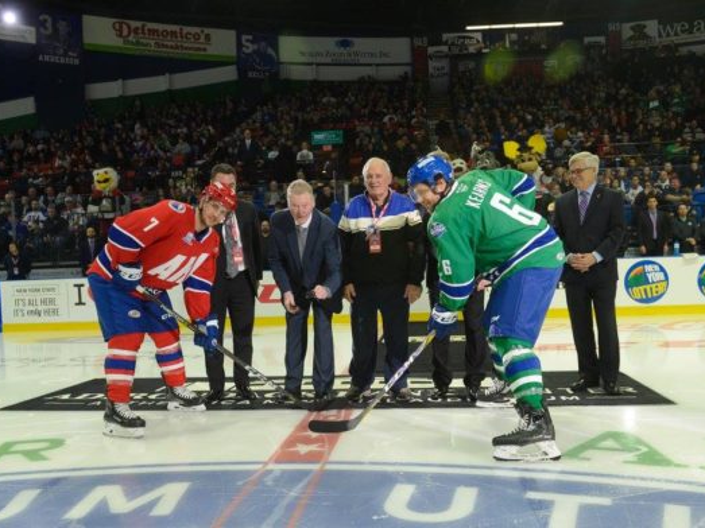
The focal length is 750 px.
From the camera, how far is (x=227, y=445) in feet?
13.3

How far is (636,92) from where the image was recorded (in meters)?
22.3

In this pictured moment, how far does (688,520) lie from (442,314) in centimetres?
136

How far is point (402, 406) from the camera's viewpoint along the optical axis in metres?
4.91

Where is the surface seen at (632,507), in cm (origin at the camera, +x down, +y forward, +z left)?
(94, 294, -108)

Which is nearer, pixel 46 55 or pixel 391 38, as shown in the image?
pixel 46 55

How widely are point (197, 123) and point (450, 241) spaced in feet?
63.6

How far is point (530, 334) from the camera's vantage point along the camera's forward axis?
3.60 m

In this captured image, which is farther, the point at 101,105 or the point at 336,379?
the point at 101,105

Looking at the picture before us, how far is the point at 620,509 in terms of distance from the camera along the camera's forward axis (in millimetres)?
2911

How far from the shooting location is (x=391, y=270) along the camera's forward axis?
4.99m

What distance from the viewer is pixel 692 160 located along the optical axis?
457 inches

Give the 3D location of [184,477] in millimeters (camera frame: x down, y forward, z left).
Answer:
(994, 3481, 784)

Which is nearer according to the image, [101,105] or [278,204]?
[278,204]

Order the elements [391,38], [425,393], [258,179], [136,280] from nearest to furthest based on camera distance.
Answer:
[136,280], [425,393], [258,179], [391,38]

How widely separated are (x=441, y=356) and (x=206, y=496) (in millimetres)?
2323

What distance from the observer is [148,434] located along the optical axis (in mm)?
4398

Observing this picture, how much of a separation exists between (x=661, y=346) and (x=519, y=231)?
4.39 meters

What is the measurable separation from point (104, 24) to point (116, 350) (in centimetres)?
2109

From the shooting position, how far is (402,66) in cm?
2605

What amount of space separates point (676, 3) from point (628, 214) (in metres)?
17.9

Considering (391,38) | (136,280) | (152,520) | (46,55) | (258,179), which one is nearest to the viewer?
(152,520)

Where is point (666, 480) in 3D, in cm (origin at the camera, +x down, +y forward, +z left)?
(92, 326, -134)
